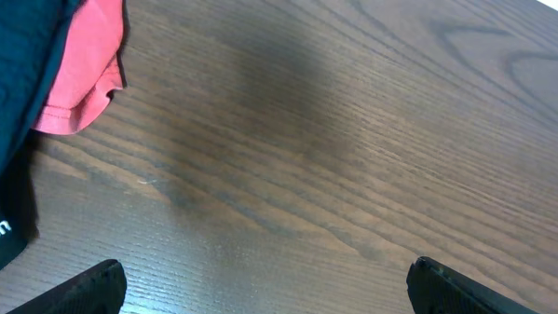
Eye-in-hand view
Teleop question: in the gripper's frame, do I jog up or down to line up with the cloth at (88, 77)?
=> Move up.
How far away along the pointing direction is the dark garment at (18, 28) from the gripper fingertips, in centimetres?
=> 12.2 cm or so.
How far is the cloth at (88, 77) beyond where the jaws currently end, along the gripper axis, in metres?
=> Approx. 0.143 m.
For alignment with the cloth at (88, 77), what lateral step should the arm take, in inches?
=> Approximately 4.9 in left.
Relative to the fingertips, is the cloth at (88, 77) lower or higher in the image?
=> The cloth at (88, 77) is higher in the image.
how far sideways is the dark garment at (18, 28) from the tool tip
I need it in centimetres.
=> Something like 14.6 cm left.
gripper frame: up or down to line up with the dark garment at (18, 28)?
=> Move the gripper up.
